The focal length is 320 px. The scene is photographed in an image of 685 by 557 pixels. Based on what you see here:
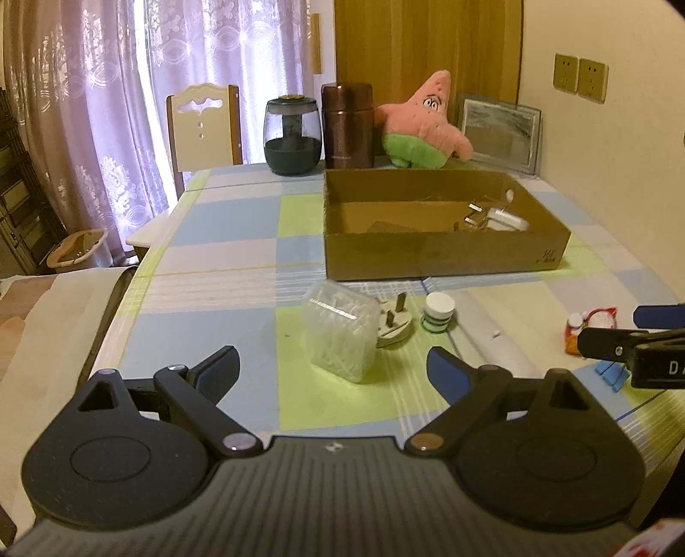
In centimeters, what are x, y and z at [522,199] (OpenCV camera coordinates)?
(31.3, -12.1, 45.7)

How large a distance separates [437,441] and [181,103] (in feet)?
4.80

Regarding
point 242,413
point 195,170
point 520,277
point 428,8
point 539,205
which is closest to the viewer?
point 242,413

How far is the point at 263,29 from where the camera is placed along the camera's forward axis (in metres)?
1.13

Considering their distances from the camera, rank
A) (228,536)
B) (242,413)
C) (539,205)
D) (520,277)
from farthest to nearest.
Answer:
1. (539,205)
2. (520,277)
3. (242,413)
4. (228,536)

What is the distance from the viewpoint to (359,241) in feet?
1.13

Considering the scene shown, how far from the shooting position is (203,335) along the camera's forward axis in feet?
1.01

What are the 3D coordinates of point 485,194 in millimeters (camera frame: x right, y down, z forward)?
(278, -143, 529)

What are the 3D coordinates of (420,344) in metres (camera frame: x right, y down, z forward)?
(0.084, 0.071, 0.301)

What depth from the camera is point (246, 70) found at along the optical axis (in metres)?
1.26

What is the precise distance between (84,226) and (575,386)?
7.217ft

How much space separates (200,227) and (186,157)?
98.1 centimetres

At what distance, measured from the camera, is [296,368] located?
0.921ft

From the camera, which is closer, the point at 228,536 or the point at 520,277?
the point at 228,536

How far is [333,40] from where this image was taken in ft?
1.88

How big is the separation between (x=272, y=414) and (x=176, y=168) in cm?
138.0

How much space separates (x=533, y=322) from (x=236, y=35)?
1572mm

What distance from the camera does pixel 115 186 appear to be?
1417 millimetres

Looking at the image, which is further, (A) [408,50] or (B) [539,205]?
(A) [408,50]

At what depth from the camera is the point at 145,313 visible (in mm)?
330

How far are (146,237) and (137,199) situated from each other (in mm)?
571

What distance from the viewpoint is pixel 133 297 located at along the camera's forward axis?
1.153ft

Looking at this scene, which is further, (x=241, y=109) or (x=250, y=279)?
(x=241, y=109)
